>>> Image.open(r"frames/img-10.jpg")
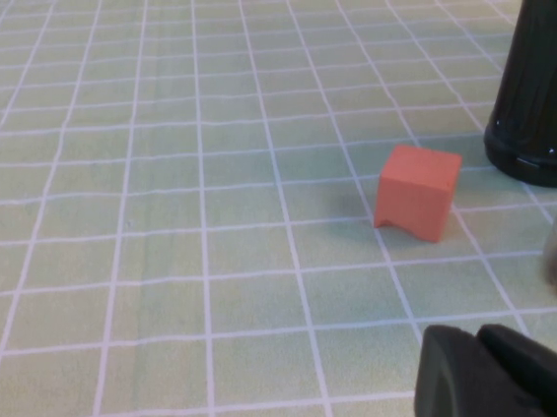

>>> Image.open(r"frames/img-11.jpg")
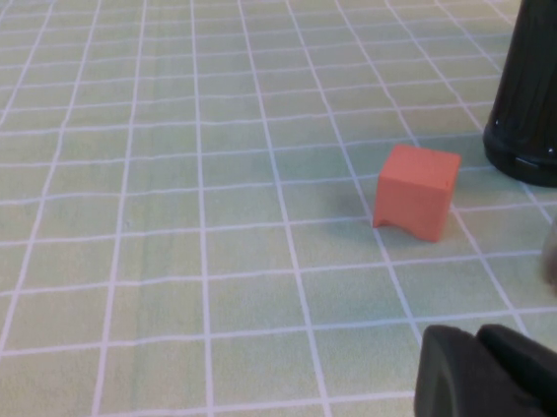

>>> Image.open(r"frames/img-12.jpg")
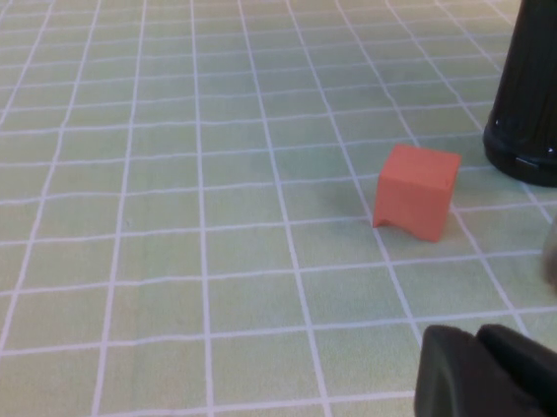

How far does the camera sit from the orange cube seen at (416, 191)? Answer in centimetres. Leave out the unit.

30.5

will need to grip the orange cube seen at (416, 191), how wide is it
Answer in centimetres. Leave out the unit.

3.7

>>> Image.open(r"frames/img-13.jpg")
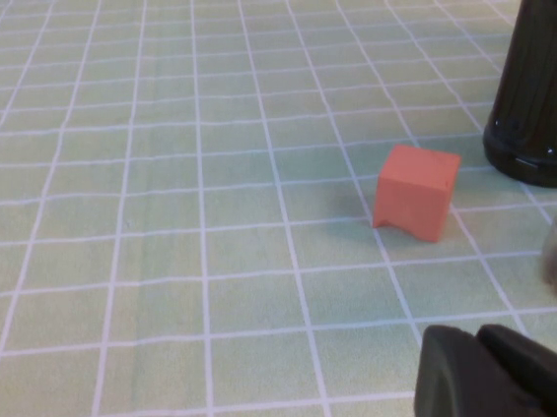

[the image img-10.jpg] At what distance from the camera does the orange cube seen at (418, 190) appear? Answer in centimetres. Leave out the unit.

30.4

